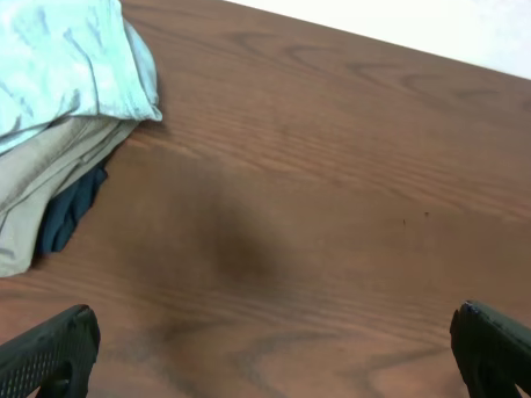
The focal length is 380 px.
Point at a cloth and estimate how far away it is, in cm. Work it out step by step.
Location: (71, 204)
Edge pixels: (37, 253), (97, 163)
Apparent span = sqrt((97 - 37)**2 + (253 - 163)**2) = 108 px
Real span ~ 10.2 cm
Depth = focal length * real span / apparent span = 380 * 10.2 / 108 = 35.9 cm
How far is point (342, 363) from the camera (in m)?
0.355
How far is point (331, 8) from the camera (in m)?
0.645
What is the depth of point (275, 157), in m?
0.478
